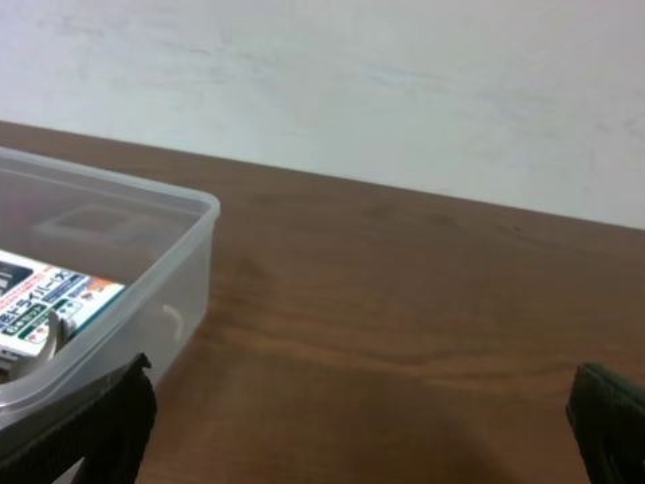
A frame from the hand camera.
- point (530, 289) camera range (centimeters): 43.6
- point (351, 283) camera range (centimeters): 41.8
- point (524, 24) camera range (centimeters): 47.7
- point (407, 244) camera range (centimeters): 49.1
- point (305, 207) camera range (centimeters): 54.6
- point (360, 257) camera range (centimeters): 46.0
